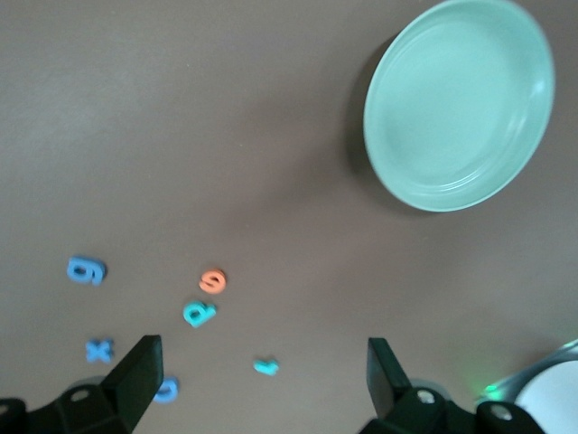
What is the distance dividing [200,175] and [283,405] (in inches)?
12.86

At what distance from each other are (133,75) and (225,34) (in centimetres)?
8.7

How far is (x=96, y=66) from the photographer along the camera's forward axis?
0.962 ft

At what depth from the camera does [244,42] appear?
30.6 cm

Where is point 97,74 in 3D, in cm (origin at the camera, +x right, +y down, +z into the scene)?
(-16.5, -12.3, 29.6)

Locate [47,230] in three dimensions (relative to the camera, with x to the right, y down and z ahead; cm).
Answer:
(-23.5, 1.1, 33.3)

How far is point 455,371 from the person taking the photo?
49.9 centimetres

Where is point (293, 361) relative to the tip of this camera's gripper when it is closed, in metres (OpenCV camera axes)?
(0.014, 0.121, 0.277)

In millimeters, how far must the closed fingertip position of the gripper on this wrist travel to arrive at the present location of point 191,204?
218

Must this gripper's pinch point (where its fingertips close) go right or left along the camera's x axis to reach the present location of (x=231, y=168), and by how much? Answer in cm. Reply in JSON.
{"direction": "left", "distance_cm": 4.8}

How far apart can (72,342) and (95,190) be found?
7.01 inches

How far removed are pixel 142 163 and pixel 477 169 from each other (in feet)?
1.145

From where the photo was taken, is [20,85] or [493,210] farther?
[493,210]

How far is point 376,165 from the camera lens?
33.8 centimetres

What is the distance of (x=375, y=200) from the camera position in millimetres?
380

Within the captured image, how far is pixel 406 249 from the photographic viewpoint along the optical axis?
0.410 metres

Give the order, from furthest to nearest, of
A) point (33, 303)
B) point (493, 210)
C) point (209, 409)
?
point (209, 409)
point (493, 210)
point (33, 303)

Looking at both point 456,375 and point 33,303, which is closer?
point 33,303

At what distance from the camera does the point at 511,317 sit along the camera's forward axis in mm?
481

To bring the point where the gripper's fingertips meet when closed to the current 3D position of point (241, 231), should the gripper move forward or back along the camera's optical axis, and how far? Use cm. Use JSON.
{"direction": "forward", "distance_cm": 20.3}

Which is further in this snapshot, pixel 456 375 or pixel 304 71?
pixel 456 375

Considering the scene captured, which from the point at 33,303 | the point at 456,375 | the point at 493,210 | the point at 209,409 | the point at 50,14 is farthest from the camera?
the point at 456,375

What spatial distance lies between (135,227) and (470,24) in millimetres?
376

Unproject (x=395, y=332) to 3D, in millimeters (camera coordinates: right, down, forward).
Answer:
(135, 148, 453)

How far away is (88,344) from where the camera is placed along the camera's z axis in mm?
374

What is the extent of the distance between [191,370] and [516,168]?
433 mm

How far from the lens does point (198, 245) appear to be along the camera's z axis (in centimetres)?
36.5
